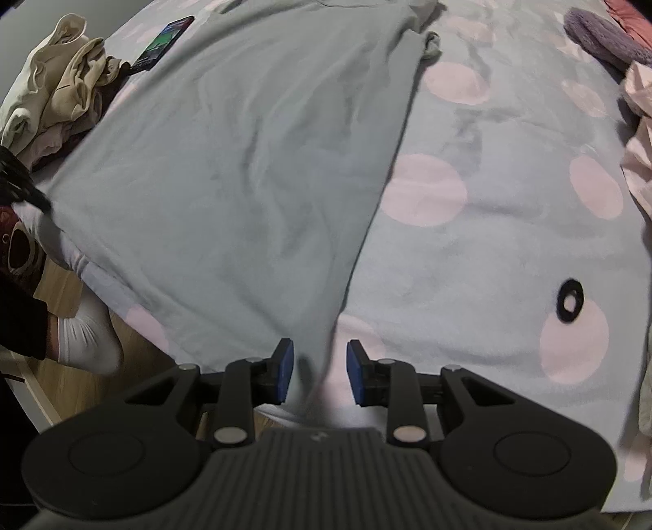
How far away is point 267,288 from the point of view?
0.224m

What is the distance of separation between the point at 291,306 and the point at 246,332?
0.130 ft

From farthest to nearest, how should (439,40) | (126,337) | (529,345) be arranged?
(126,337)
(439,40)
(529,345)

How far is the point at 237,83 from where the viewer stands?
30.4cm

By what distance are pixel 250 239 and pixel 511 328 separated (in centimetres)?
21.1

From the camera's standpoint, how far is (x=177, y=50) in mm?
364

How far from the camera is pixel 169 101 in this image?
325 mm

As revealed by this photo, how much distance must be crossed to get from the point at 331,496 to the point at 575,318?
0.768 ft

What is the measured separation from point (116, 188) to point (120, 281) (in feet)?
0.384

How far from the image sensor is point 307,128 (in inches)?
10.42

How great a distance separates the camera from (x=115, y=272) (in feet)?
0.867

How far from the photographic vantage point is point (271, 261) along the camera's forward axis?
23.0cm

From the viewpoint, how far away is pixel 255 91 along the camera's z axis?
293 millimetres

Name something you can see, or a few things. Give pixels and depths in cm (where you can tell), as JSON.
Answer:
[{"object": "phone", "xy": [165, 43], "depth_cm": 38.2}, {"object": "pale grey-green garment", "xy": [228, 171], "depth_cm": 26.4}, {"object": "black ring", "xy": [569, 302]}, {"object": "bed", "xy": [489, 245], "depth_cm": 20.5}]

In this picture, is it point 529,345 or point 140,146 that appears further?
point 140,146

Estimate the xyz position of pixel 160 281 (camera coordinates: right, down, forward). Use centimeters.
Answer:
(-14.2, 0.5, 24.3)

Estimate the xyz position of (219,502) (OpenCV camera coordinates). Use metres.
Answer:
(-0.017, 0.038, 0.039)

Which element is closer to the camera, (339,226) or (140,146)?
(339,226)
